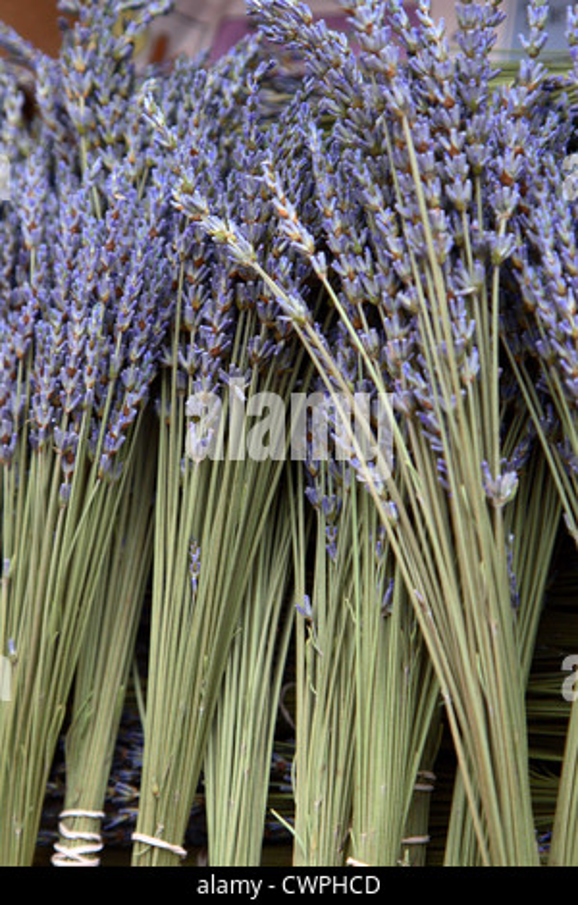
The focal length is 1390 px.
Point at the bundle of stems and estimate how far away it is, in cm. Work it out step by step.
Location: (106, 667)
Edge pixels: (72, 863), (149, 424)
Apparent span = √((149 − 72)² + (863 − 424)²) = 446 px
True span ≈ 19.7 cm
Distance from the camera = focal length × true span / apparent span = 1390 × 19.7 / 446 = 61.4 cm
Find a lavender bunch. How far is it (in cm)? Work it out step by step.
Location: (209, 453)
Edge pixels: (174, 863), (237, 49)
Apparent span = √((237 − 174)² + (863 − 49)²) = 816 px
True span ≈ 34.8 cm
Distance from the camera = focal length × true span / apparent span = 1390 × 34.8 / 816 = 59.3 cm
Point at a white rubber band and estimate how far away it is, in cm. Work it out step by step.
Location: (78, 836)
Edge pixels: (74, 865), (83, 811)
Apparent span = √((83 − 74)² + (865 − 811)²) = 55 px
True span ≈ 2.3 cm
Distance from the camera = focal length × true span / apparent span = 1390 × 2.3 / 55 = 58.1 cm
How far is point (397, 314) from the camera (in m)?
0.542
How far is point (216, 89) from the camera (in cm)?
62.9
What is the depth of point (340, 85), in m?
0.557
